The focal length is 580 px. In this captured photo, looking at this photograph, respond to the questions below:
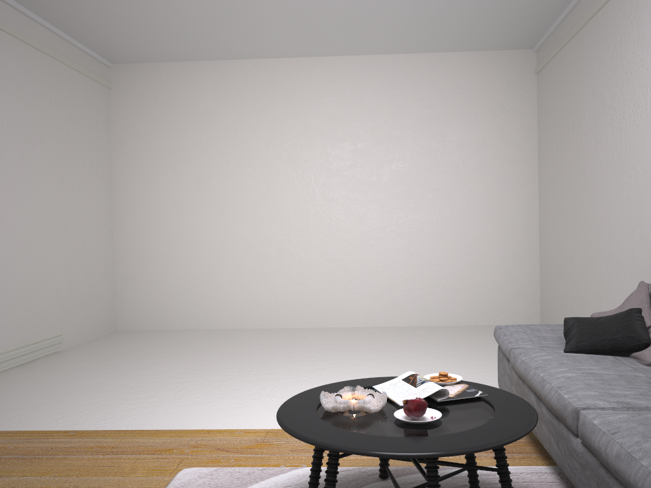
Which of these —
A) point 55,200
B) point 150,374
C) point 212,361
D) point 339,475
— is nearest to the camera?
point 339,475

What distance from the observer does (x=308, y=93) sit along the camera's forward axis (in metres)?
6.95

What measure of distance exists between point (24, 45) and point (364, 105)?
11.5 ft

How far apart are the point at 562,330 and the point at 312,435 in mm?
2119

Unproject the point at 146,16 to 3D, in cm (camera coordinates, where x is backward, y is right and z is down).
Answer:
(-566, -169, -216)

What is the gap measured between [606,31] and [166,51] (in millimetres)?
4565

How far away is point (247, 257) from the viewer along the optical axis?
7.05 metres

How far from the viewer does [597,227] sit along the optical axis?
4912 millimetres

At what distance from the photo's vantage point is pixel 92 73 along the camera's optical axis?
6697 millimetres

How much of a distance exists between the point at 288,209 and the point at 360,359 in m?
2.48

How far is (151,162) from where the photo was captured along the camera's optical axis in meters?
7.14

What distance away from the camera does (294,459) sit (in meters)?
2.84

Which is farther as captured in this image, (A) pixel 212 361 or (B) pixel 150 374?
(A) pixel 212 361

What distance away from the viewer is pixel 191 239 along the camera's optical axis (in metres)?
7.11

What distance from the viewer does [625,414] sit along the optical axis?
198 centimetres

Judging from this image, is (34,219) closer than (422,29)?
Yes

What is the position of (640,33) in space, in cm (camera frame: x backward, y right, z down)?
(-403, 222, -149)

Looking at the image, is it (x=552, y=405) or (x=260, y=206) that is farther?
(x=260, y=206)

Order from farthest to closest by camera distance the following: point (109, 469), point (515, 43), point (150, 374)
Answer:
point (515, 43) > point (150, 374) > point (109, 469)

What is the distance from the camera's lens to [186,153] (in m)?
7.10

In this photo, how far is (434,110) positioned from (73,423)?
5.03 meters

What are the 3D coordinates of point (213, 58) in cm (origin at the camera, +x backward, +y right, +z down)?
(-697, -131, -219)

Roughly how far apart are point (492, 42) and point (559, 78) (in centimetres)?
97
